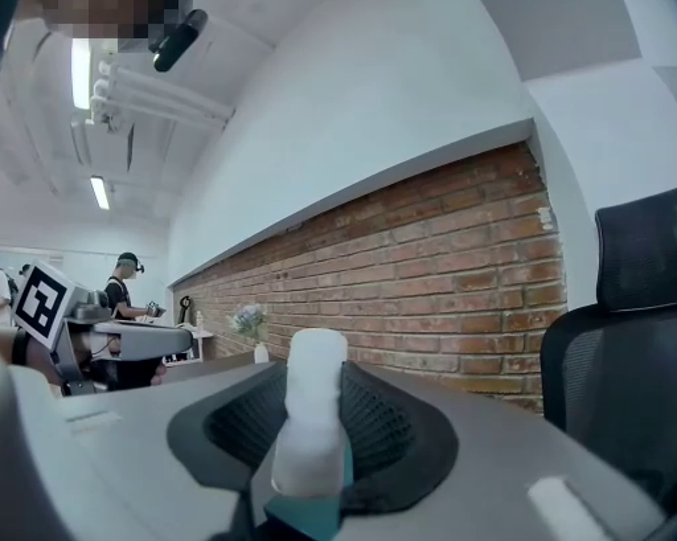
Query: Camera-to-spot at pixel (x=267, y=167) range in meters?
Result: It's roughly 0.93 m from the lens.
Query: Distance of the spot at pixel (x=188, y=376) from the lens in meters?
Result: About 0.67 m from the camera.
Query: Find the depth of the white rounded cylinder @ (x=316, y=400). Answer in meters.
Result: It's 0.10 m away.
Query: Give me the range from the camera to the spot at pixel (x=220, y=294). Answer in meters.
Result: Around 1.62 m.
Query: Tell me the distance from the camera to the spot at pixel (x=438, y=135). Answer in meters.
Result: 0.43 m or so.
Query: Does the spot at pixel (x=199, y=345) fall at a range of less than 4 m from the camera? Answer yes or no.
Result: yes
